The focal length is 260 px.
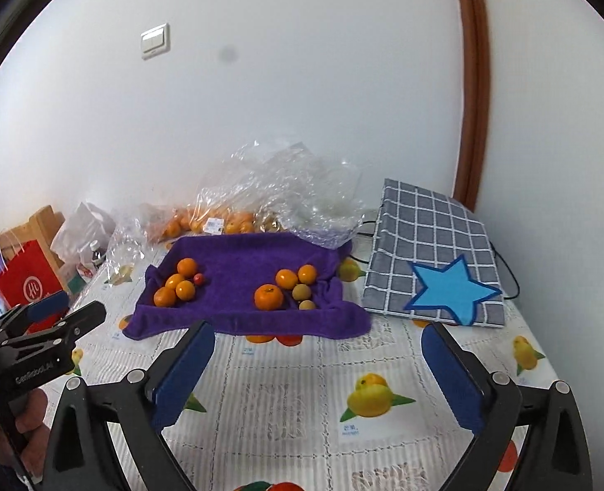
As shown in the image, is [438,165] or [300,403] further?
[438,165]

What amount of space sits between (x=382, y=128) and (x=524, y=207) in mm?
388

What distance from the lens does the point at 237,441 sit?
213 mm

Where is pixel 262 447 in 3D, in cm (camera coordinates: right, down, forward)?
(-4.6, 21.6, 20.7)

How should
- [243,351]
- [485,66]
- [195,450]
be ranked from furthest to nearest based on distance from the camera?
[485,66], [243,351], [195,450]

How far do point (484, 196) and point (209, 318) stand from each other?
683 mm

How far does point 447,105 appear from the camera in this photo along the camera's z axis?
50.6 cm

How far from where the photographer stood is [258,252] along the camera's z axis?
0.504 meters

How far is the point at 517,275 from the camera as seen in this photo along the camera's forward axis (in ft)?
1.352

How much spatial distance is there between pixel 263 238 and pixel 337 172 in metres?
0.192

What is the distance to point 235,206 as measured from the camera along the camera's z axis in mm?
592

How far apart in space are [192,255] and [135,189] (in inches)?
14.57

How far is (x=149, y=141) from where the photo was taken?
22.58 inches

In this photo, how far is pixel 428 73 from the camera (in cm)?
46.8

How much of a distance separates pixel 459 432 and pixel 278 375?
0.766ft

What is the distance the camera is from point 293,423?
0.232m

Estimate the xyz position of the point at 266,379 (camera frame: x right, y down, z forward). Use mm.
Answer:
(-46, 167, 284)

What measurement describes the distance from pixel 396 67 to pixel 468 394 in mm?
653

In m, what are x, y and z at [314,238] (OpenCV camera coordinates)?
(0.023, -0.014, 0.475)

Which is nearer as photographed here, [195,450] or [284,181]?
[195,450]

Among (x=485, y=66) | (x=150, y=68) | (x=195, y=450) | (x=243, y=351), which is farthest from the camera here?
(x=150, y=68)

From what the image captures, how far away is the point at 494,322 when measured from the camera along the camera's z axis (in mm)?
286

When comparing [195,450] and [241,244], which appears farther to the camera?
[241,244]
